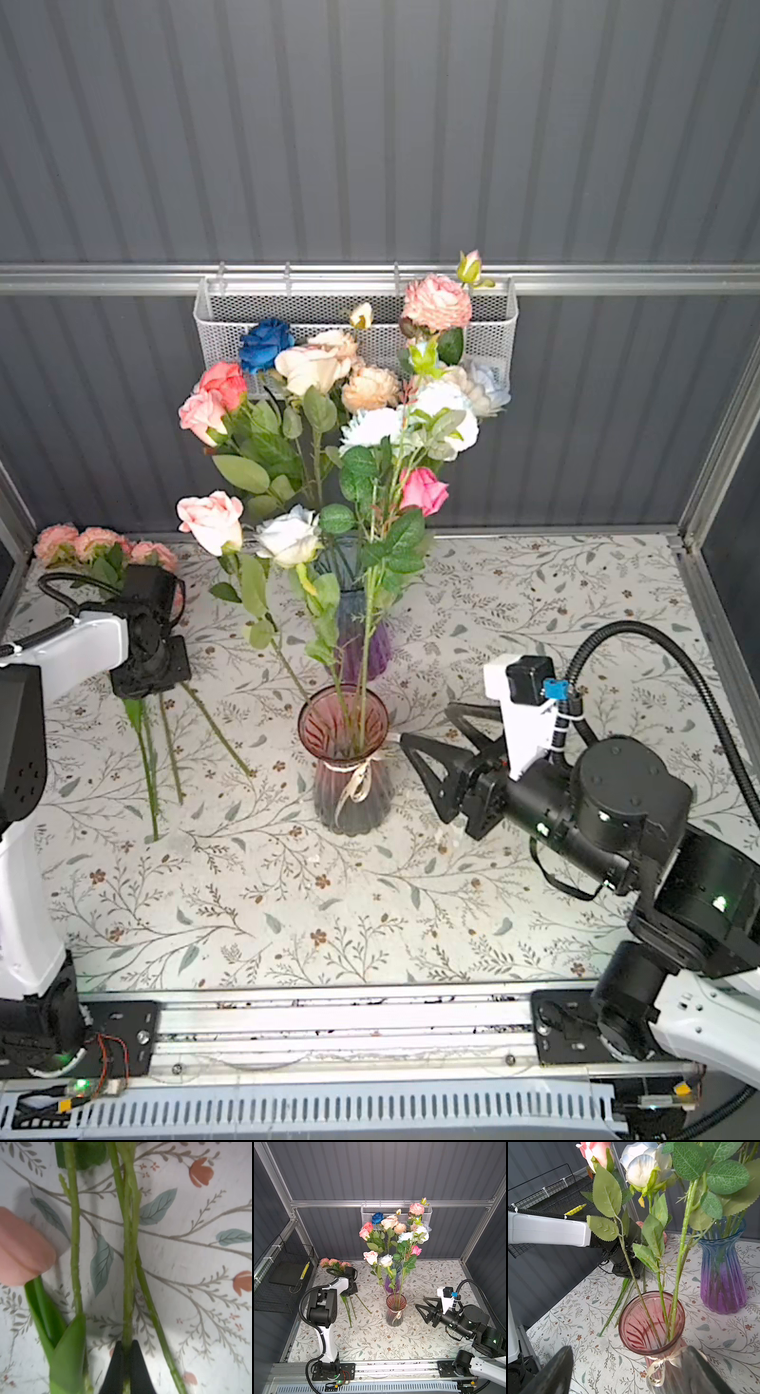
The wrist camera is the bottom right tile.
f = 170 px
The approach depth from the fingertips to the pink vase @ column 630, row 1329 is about 13 centimetres.
